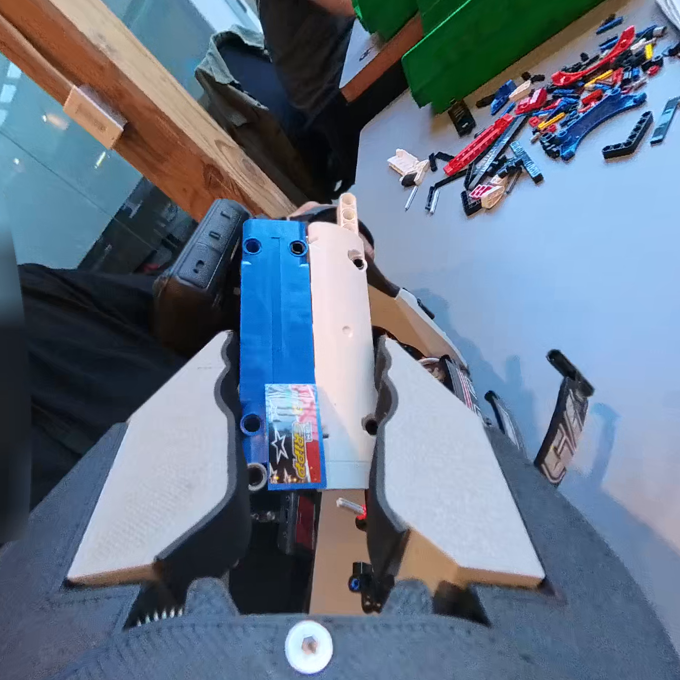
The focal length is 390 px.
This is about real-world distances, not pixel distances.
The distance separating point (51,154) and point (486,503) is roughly 290.4 cm.
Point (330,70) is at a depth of 137.3 cm.
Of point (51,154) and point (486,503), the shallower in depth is point (486,503).
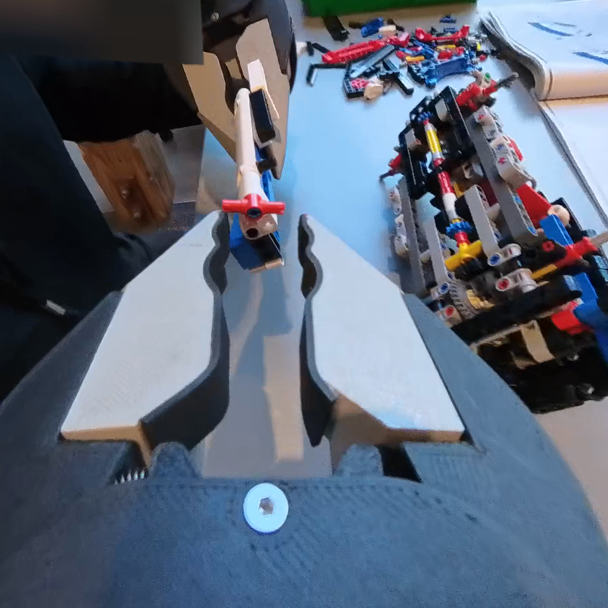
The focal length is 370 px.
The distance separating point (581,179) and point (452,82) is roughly 20.0 cm.
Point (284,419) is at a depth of 24.2 cm.
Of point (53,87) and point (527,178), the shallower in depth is point (527,178).
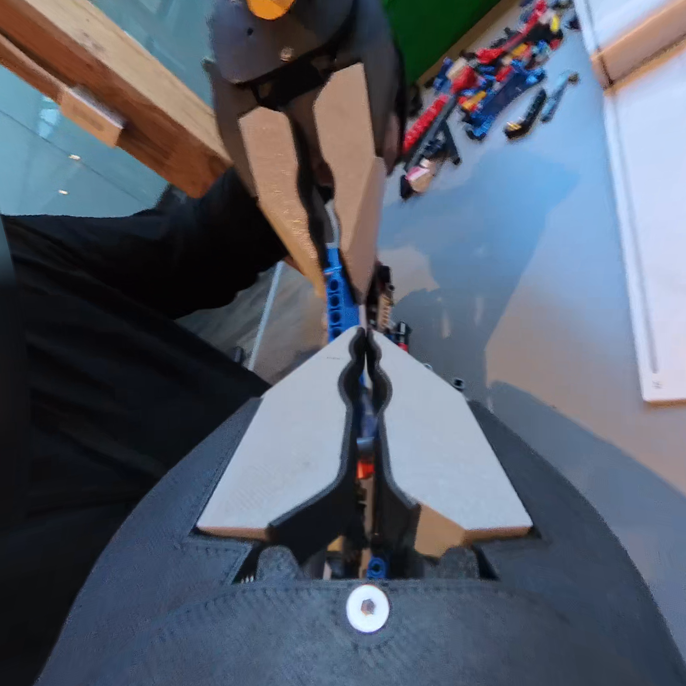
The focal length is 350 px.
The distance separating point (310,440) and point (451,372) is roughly 18.9 cm.
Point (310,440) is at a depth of 8.2 cm.
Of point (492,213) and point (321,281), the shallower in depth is point (321,281).
